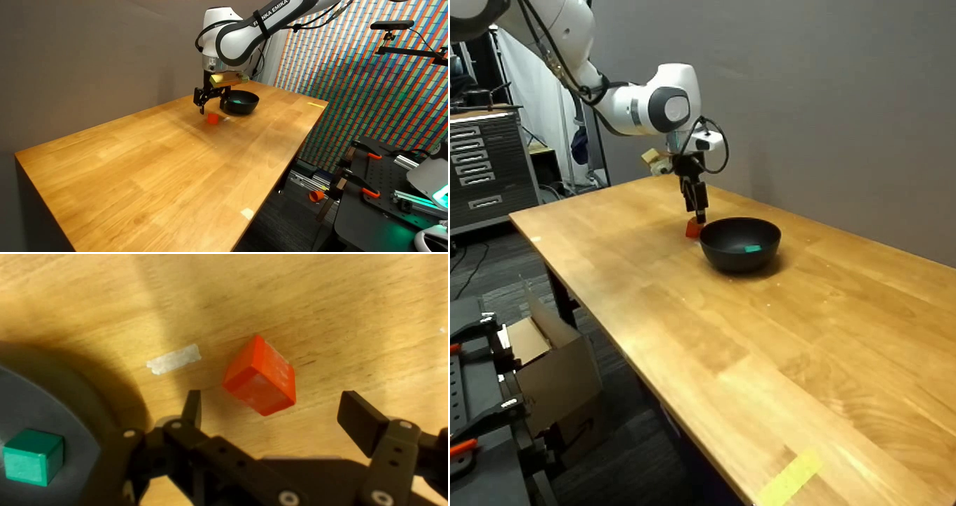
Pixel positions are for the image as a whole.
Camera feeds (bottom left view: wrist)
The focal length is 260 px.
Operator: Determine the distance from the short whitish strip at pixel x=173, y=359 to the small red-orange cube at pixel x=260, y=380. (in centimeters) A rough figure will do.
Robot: That's roughly 8 cm.
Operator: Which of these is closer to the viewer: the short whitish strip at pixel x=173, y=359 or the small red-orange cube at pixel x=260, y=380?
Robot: The small red-orange cube, by the look of it.
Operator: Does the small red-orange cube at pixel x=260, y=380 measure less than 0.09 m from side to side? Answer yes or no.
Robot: yes
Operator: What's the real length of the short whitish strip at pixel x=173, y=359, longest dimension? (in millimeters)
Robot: It measures roughly 40 mm.
